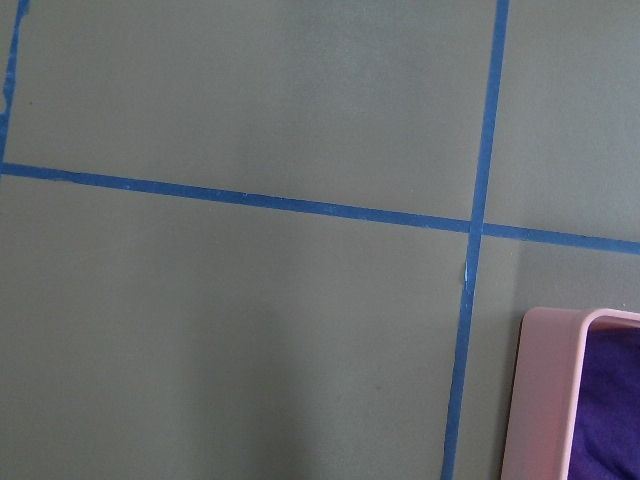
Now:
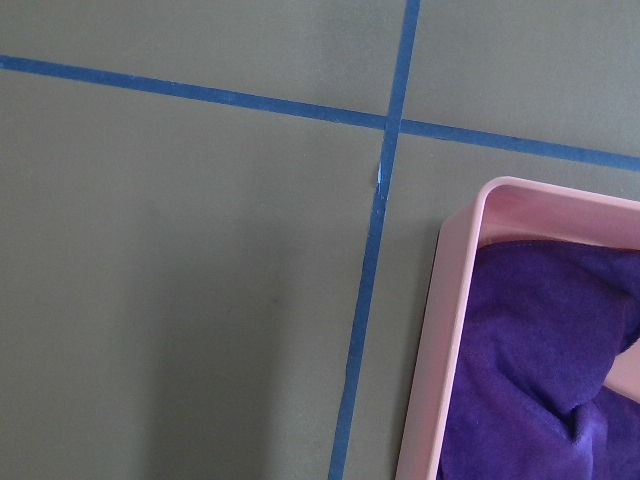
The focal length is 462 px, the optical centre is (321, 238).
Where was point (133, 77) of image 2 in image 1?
[245, 194]
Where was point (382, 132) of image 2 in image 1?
[467, 235]
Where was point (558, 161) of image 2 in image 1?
[623, 255]
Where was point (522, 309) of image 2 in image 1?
[603, 395]
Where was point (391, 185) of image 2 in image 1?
[477, 282]
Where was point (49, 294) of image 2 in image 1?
[179, 388]
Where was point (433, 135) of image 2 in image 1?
[512, 236]
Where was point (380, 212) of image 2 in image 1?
[468, 306]
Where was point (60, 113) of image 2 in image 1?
[183, 228]
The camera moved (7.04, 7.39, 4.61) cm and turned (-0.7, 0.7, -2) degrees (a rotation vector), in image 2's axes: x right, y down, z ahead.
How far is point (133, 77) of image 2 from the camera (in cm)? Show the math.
Same point in image 1: (245, 194)
Lens distortion: small
With the camera's turn undone = (245, 194) rotated by (0.7, -0.7, 2) degrees = (241, 185)
Parallax in x = 241 - 133 = 108 px
Pixels from centre = 241 - 321 = -80 px
Depth = (focal length · move right - pixels from centre · move ahead) / parallax = (462 · 7.04 - (-80) · 4.61) / 108 = (3252.48 - (-368.8)) / 108 = 3621.28 / 108 = 33.5 cm
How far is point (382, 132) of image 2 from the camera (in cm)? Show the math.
Same point in image 1: (467, 235)
Lens distortion: small
With the camera's turn undone = (467, 235) rotated by (0.7, -0.7, 2) degrees = (461, 234)
Parallax in y = 234 - 132 = 102 px
Pixels from centre = 234 - 238 = -4 px
Depth = (focal length · move down - pixels from centre · move ahead) / parallax = (462 · 7.39 - (-4) · 4.61) / 102 = (3414.18 - (-18.44)) / 102 = 3432.62 / 102 = 33.7 cm
